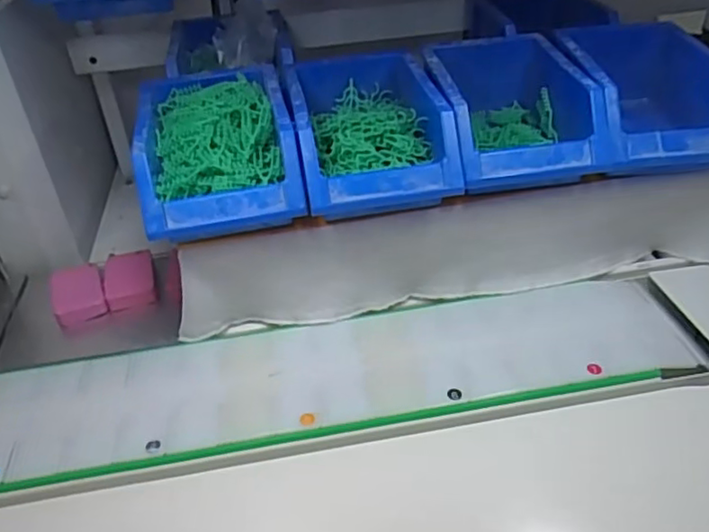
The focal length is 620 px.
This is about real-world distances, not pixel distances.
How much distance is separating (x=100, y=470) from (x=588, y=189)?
45.4cm

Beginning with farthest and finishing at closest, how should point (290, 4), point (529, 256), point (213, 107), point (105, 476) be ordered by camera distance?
point (290, 4) > point (529, 256) > point (213, 107) > point (105, 476)

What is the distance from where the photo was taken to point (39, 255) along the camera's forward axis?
65.5 cm

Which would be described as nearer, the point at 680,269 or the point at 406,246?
the point at 406,246

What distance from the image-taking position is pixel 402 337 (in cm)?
53.9

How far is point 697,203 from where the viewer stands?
57.4 centimetres

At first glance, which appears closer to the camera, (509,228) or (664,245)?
(509,228)

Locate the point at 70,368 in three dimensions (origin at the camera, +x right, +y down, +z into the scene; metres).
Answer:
(-0.242, 0.088, 0.533)

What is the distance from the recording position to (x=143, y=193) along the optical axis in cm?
46.5

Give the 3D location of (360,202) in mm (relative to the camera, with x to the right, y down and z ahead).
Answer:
(5, -50, 488)

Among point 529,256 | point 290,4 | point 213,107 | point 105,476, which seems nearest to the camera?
point 105,476

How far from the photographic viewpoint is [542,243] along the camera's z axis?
56.8cm

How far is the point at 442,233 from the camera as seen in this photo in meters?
0.54

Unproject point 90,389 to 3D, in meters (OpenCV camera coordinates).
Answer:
(-0.214, 0.100, 0.507)

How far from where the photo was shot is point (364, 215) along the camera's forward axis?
514 mm

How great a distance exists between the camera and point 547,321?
54.3 centimetres

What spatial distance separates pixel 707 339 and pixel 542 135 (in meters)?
0.23

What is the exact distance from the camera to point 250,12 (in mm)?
653

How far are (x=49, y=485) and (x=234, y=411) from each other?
0.450 ft

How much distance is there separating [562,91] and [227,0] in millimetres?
395

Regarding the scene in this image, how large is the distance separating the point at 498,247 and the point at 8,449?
42.7cm

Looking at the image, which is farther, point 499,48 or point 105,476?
point 499,48

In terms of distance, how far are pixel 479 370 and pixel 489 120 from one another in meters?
0.26
